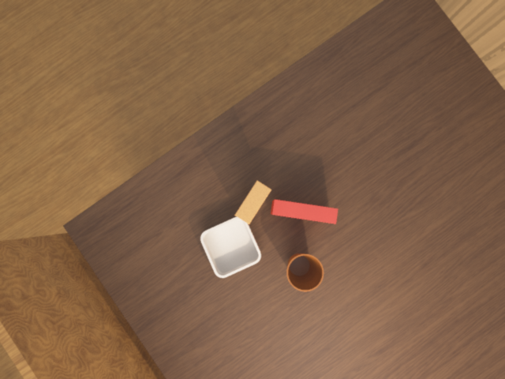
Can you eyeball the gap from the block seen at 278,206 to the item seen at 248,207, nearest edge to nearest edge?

about 19 millimeters

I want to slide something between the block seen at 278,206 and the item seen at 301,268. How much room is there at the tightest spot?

about 79 millimeters

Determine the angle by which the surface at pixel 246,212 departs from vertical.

about 90 deg

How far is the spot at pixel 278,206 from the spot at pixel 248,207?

about 112 millimeters

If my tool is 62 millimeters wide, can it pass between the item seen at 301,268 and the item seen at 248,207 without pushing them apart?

yes

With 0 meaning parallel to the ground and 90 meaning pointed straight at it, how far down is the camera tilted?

about 87 deg

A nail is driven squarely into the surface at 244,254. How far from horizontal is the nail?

about 90 deg

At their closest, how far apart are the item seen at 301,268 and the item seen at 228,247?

about 69 millimeters

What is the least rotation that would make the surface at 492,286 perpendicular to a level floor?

about 90 deg

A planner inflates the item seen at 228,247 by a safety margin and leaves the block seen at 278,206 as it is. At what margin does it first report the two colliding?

about 65 millimeters

